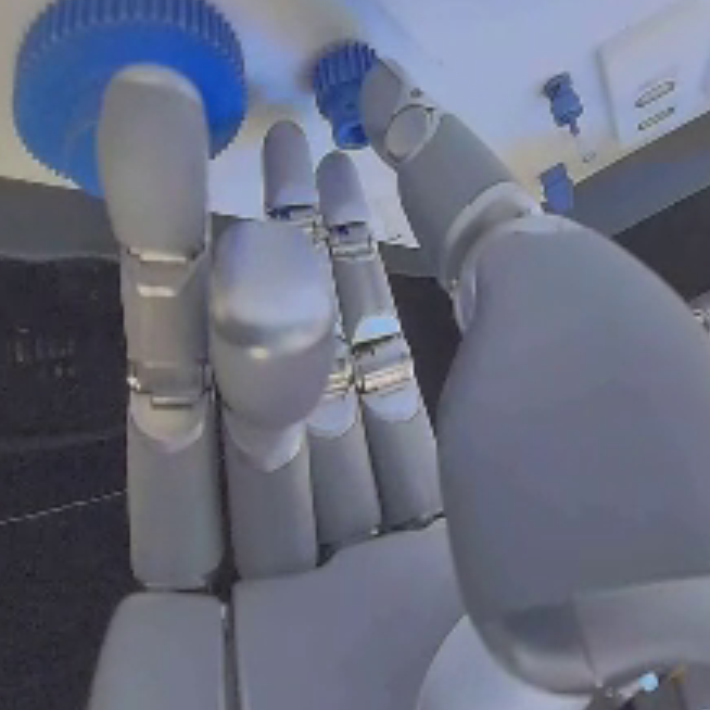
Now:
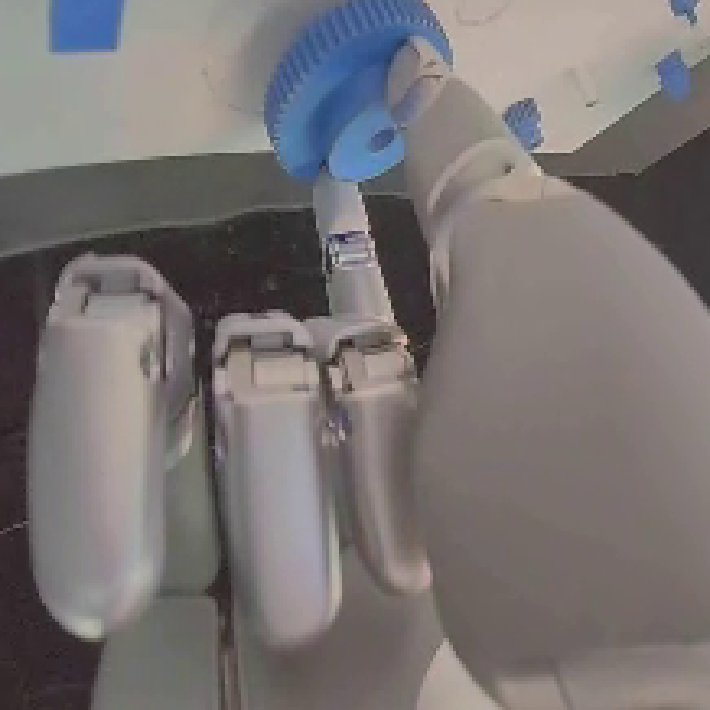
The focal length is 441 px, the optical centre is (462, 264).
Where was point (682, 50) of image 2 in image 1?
[567, 164]
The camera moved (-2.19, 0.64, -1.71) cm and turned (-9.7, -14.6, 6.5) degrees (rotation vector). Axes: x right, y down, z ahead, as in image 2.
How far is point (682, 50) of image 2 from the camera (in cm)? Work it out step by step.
Match in image 1: (567, 164)
Lens distortion: too large to triangulate
Depth by eye ~ 26.7 cm
